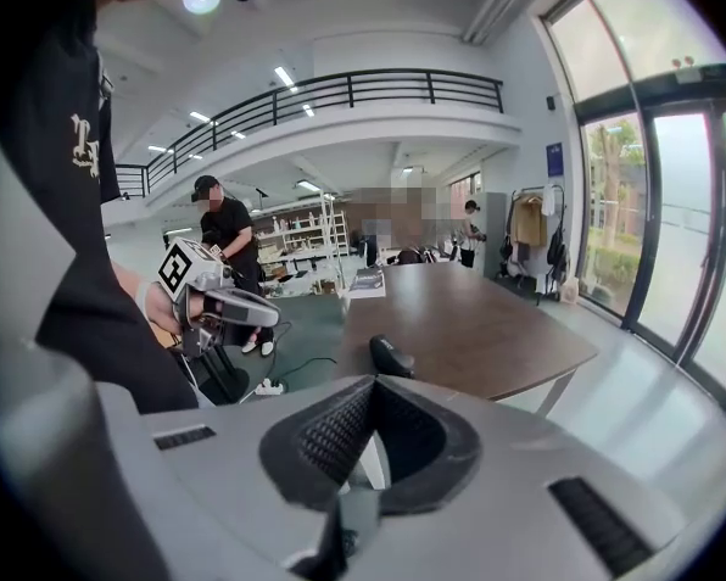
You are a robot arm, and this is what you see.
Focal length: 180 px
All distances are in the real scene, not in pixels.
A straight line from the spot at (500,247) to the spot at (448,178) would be 3020 mm long.
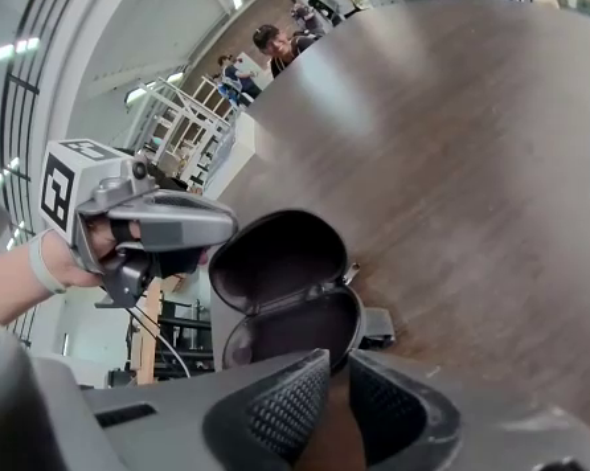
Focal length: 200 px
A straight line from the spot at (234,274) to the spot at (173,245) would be 55 mm long.
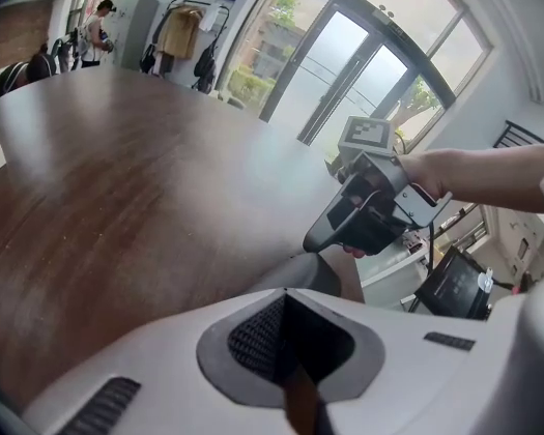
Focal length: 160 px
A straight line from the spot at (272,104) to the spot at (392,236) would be 2765 mm long.
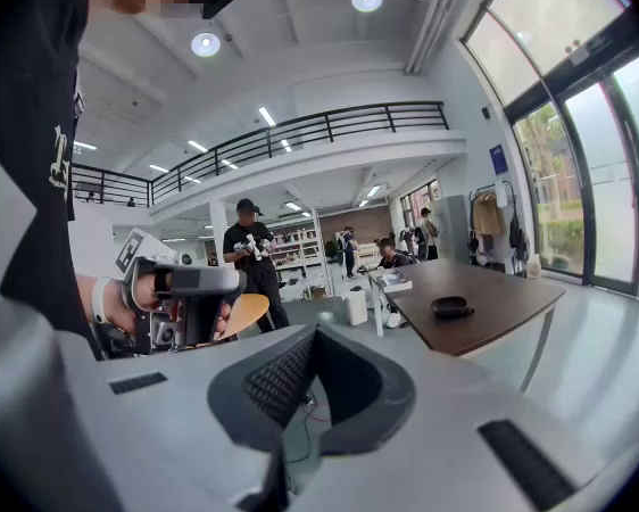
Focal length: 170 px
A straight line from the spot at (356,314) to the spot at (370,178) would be 3487 mm long.
